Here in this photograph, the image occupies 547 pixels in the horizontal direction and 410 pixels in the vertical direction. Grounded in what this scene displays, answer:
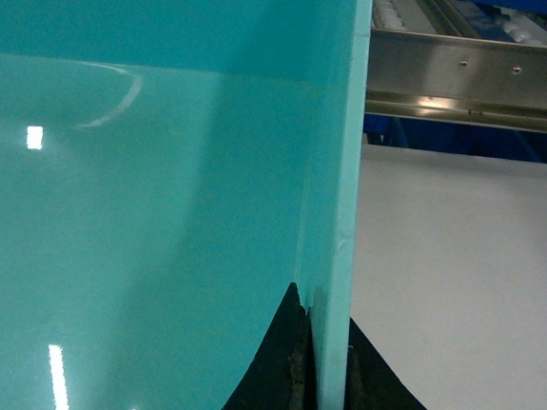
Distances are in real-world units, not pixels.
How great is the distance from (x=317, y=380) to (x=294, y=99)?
15.4 centimetres

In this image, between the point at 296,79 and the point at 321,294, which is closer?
the point at 321,294

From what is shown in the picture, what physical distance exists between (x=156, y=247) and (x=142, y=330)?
37mm

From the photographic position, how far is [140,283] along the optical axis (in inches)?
6.75

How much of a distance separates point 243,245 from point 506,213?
470 millimetres

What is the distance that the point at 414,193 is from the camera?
521 mm

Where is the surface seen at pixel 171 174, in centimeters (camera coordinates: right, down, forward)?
(-5.0, -1.5, 18.8)

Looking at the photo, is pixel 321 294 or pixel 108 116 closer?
pixel 321 294

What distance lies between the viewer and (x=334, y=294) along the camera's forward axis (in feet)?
0.234

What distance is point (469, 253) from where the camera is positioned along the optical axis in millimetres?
465

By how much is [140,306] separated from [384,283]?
326 mm

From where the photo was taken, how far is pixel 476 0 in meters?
0.528

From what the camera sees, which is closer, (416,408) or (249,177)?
(416,408)

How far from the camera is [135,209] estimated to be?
0.182m

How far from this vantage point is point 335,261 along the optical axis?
76mm

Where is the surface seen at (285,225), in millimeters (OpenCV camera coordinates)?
(6, 10, 178)

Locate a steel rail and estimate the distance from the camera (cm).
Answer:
[467, 76], 46.1 cm

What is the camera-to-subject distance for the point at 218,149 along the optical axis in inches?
7.53
